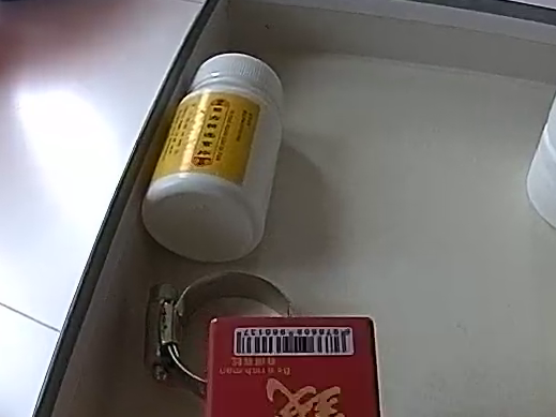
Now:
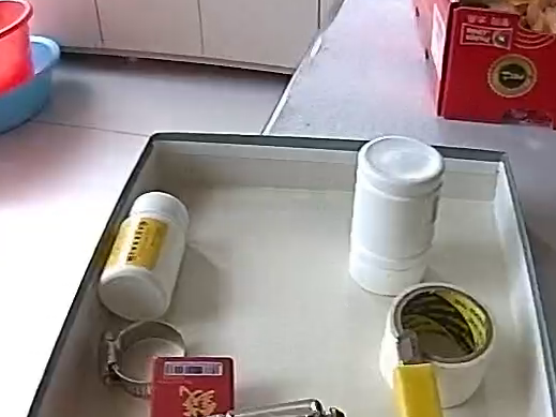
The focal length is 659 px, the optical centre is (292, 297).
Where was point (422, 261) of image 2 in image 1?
out of view
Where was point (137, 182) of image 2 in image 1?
[199, 43]
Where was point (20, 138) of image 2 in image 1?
[58, 1]
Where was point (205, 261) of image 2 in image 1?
[307, 166]
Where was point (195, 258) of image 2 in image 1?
[294, 162]
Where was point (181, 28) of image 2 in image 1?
out of view
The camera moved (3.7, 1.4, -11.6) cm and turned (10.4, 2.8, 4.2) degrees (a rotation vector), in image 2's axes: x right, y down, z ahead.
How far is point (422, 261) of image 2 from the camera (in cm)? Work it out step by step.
Same point in image 1: out of view, so can't triangulate
Estimated depth ≈ 31.2 cm
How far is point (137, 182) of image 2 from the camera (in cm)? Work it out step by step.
Same point in image 1: (199, 43)
Lens distortion: too large to triangulate
Estimated depth ≈ 34.9 cm
